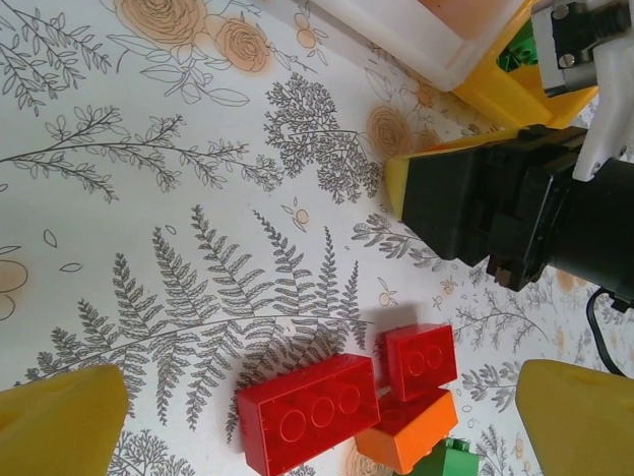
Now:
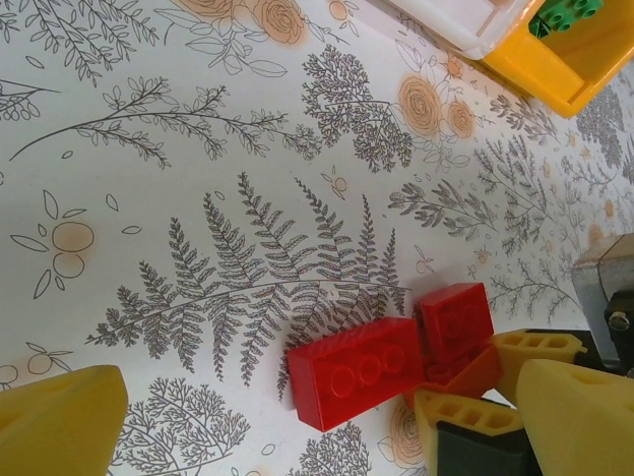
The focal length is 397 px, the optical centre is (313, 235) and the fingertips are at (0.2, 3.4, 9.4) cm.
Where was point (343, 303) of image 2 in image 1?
[300, 339]
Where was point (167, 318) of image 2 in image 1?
[106, 361]
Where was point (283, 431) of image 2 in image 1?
out of view
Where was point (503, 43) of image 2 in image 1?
[472, 76]
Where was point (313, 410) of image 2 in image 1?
[259, 457]
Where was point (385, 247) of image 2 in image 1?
[347, 280]
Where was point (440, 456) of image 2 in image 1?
out of view
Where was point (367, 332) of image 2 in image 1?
[322, 370]
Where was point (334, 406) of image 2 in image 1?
[283, 451]
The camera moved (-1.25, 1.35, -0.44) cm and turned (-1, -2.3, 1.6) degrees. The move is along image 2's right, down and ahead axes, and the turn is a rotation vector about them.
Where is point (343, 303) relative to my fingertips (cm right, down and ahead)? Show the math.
Match in image 1: (300, 339)
Lens distortion: small
With the camera's turn undone = (300, 339) rotated by (1, 2.3, -1.6) degrees = (319, 332)
Shift in y = 332 − 303 = 29 px
Pixels from centre = 332 − 235 = 97 px
Depth = (focal length × move down − pixels from centre × move ahead) / shift = (397 × 1.35 − 97 × (-0.44)) / 29 = (535.95 − (-42.68)) / 29 = 578.63 / 29 = 20.0 cm
Right of the camera = (x − centre x) × depth / focal length = (343 − 313) × 20.0 / 397 = 1.5 cm
Down from the camera = (y − centre y) × depth / focal length = (303 − 235) × 20.0 / 397 = 3.4 cm
From the fingertips = (right, down, depth) − fingertips = (1.5, 3.4, 20.0) − (0.2, 3.4, 9.4) = (1.3, 0.0, 10.6) cm
If I closed now, would that point be between the fingertips? no
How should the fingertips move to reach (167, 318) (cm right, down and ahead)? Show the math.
Match in image 1: (106, 361)
Lens distortion: small
With the camera's turn undone = (106, 361) rotated by (1, 2.3, -1.6) degrees = (130, 356)
Shift in y = 356 − 318 = 38 px
Pixels from centre = 356 − 235 = 121 px
Depth = (focal length × move down − pixels from centre × move ahead) / shift = (397 × 1.35 − 121 × (-0.44)) / 38 = (535.95 − (-53.24)) / 38 = 589.19 / 38 = 15.5 cm
Right of the camera = (x − centre x) × depth / focal length = (167 − 313) × 15.5 / 397 = -5.7 cm
Down from the camera = (y − centre y) × depth / focal length = (318 − 235) × 15.5 / 397 = 3.2 cm
From the fingertips = (right, down, depth) − fingertips = (-5.7, 3.2, 15.5) − (0.2, 3.4, 9.4) = (-5.9, -0.2, 6.1) cm
If I closed now, would that point be between the fingertips? no
